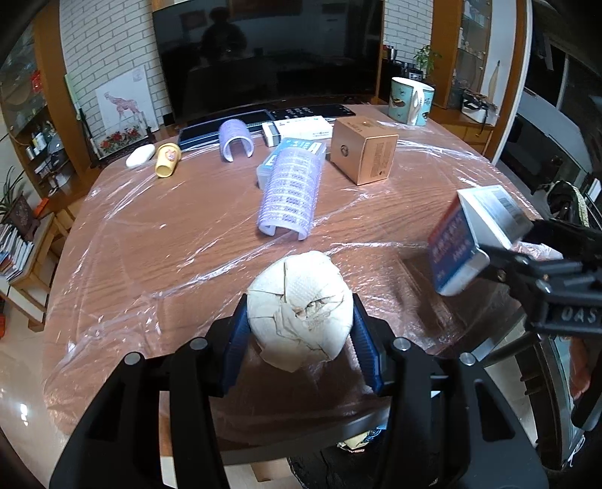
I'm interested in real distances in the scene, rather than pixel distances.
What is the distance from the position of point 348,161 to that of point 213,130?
0.714 ft

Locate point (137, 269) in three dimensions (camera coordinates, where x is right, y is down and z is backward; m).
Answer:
(-0.148, 0.021, -0.175)

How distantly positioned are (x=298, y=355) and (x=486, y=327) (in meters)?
0.159

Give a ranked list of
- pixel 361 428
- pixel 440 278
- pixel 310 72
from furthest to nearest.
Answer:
pixel 310 72 > pixel 440 278 > pixel 361 428

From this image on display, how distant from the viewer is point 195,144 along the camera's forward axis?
29.9 cm

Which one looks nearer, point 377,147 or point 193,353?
point 193,353

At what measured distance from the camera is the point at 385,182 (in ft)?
0.783

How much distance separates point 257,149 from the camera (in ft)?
0.950

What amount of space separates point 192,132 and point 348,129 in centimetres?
25.1

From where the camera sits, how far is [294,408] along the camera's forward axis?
0.114m

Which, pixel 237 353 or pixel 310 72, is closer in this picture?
pixel 237 353

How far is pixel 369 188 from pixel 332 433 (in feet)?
0.728

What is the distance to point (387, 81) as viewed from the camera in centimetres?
122.9

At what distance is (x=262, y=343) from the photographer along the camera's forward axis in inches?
3.68

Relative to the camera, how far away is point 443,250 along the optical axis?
0.117 meters

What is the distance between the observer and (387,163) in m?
0.227

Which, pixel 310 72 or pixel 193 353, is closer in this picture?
pixel 193 353

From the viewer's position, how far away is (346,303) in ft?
0.336

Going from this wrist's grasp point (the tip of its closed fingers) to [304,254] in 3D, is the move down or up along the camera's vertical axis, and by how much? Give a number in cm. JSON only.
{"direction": "up", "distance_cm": 3.1}

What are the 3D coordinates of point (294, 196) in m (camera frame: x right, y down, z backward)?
(-0.003, -0.036, -0.169)

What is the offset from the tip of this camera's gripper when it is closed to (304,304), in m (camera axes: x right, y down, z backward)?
(0.003, -0.009, 0.030)

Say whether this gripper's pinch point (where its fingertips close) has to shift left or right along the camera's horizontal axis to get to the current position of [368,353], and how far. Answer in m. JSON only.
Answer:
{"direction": "right", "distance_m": 0.026}

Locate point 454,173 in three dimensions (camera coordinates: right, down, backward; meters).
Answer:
(0.217, -0.100, -0.257)

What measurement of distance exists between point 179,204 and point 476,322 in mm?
307

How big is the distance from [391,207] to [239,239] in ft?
0.486

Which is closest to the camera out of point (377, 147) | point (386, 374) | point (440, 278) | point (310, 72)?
point (386, 374)

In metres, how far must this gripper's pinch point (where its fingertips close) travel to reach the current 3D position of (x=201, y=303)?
0.077
